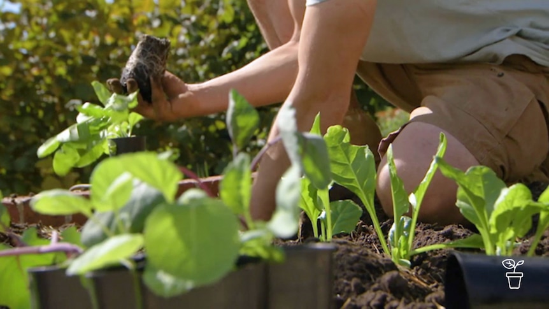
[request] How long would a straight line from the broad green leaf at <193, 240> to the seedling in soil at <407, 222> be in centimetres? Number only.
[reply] 39.5
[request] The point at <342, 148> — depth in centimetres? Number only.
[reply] 104.4
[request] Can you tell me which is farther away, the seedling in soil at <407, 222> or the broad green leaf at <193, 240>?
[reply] seedling in soil
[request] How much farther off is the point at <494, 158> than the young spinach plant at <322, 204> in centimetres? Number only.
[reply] 22.7
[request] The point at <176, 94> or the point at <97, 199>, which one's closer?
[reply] point at <97, 199>
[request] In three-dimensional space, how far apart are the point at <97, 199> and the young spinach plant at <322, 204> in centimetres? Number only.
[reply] 37.3
